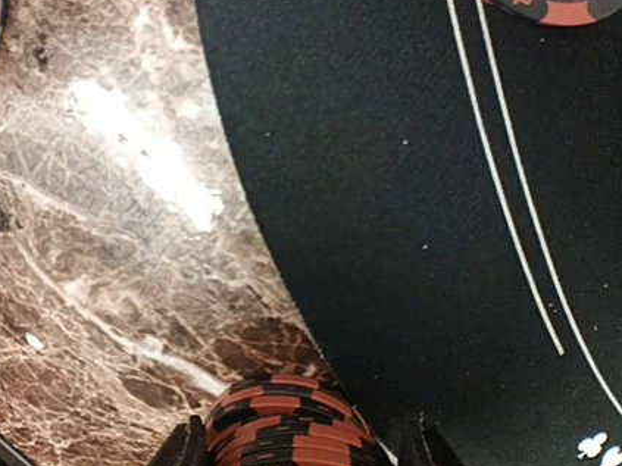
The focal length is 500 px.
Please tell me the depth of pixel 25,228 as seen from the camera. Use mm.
Approximately 100 mm.

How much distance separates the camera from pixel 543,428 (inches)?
Approximately 4.3 in.

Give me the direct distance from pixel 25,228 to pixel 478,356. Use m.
Approximately 0.103 m.

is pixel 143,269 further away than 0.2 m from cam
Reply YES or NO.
NO.

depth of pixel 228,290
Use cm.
Approximately 10.2 cm.

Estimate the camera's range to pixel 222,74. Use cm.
Approximately 8.6 cm.

